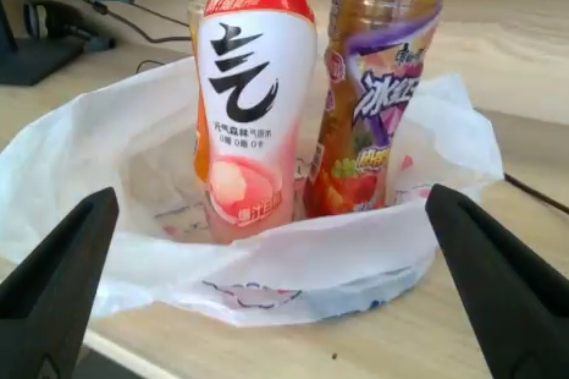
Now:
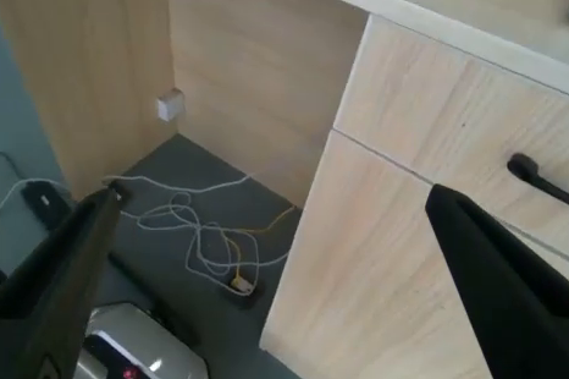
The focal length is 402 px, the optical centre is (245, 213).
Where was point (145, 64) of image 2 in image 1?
hidden
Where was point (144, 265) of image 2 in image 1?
out of view
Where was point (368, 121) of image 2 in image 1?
out of view
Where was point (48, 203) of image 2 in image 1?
out of view
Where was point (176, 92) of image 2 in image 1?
hidden
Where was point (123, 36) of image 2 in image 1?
hidden
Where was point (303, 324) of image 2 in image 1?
out of view
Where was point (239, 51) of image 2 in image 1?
hidden
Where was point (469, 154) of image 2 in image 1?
out of view
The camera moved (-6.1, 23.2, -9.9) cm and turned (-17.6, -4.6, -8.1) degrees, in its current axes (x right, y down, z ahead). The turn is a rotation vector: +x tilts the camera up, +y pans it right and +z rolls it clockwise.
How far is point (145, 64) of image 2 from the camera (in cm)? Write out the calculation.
Match in image 1: hidden, so can't triangulate
Depth by eye ≈ 125.4 cm
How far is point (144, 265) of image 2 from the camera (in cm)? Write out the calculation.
Match in image 1: out of view, so can't triangulate
Depth by eye ≈ 124.7 cm
